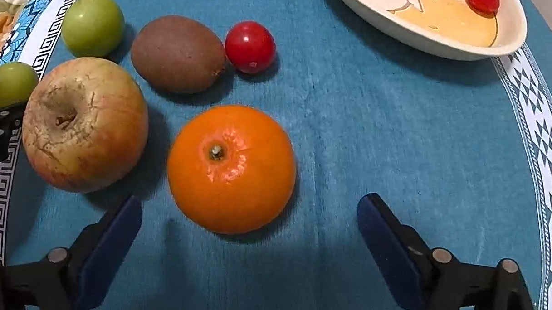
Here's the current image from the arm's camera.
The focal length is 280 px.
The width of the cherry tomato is 1.1 inches.
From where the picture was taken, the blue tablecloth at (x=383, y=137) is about 5.6 inches away.
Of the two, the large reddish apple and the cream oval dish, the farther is the cream oval dish.
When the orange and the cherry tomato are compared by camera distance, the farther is the cherry tomato.
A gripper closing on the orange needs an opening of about 2.1 inches.
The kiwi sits 5.8 inches from the camera.
